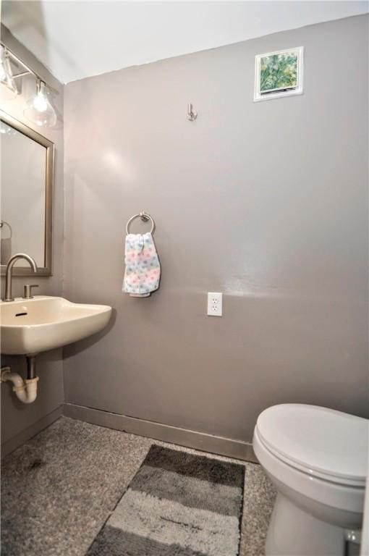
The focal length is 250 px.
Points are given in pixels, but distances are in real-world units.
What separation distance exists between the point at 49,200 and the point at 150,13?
1042mm

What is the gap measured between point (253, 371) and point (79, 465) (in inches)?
38.1

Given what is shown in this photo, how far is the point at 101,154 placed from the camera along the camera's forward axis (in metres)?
1.48

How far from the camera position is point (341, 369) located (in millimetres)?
1136

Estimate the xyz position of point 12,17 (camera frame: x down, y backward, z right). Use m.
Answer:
(-1.23, -1.17, -0.81)

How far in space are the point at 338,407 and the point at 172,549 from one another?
0.87 metres

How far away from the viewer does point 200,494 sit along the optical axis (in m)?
1.07

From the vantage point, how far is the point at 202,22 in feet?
3.86

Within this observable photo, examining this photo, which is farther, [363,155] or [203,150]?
[203,150]

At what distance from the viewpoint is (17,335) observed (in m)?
0.88

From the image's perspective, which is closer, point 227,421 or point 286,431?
point 286,431

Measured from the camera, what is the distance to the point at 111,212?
146 cm

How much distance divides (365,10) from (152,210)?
1.29 m

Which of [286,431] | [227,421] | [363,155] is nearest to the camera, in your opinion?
[286,431]

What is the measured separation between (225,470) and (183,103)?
190cm

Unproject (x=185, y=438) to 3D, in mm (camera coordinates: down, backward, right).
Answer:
(882, -1361, 6)

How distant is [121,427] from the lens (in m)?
1.47

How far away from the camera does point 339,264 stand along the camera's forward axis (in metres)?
1.13

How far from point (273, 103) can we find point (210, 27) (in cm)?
47

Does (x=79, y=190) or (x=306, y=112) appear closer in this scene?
(x=306, y=112)

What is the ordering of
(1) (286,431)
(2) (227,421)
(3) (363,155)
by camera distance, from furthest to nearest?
(2) (227,421) > (3) (363,155) > (1) (286,431)

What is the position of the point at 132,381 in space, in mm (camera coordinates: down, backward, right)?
(608, -1457, -309)

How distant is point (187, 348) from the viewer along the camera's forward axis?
1354 mm
